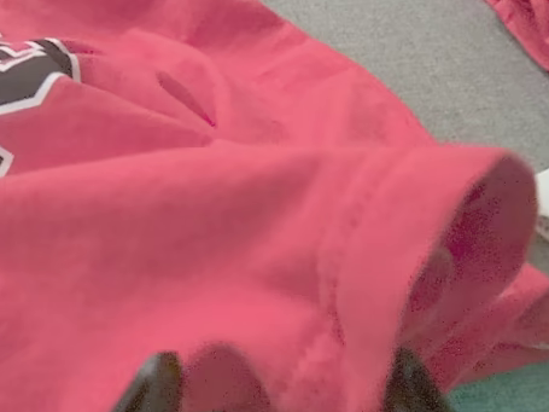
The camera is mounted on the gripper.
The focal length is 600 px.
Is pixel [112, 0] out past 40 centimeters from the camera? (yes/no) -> no
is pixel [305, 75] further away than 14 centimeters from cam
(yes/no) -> yes
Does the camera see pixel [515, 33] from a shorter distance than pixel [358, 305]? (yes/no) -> no
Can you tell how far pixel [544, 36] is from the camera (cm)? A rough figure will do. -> about 23 centimeters
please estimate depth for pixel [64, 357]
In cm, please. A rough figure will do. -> about 14 centimeters
